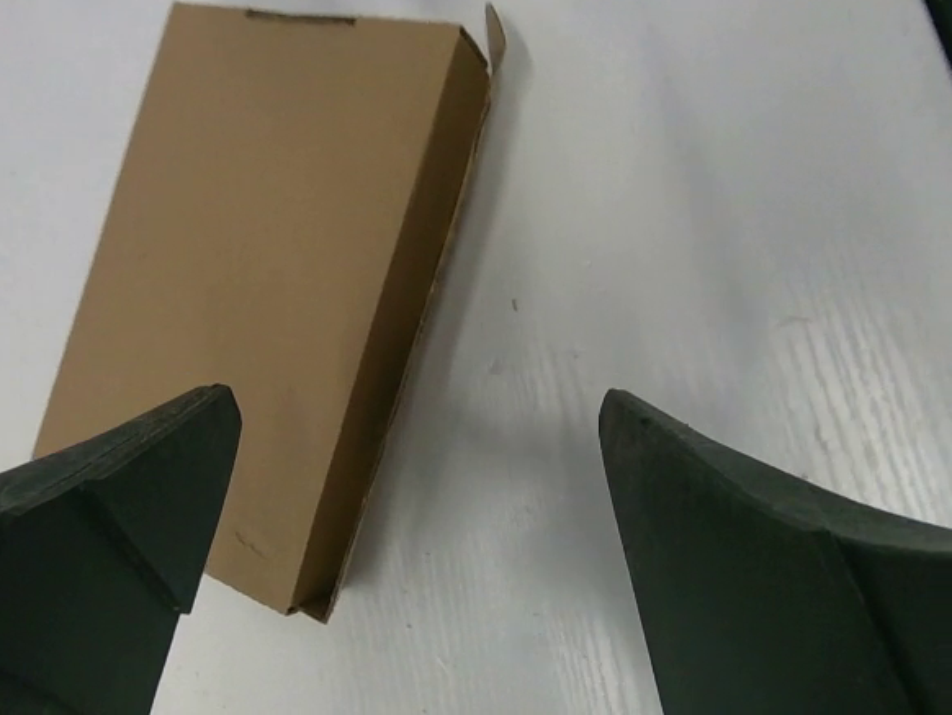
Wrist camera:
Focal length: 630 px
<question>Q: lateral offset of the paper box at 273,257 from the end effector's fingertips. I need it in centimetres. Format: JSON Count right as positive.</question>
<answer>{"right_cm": -5.2}</answer>
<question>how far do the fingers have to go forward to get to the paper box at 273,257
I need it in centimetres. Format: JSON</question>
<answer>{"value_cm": 7.5}</answer>
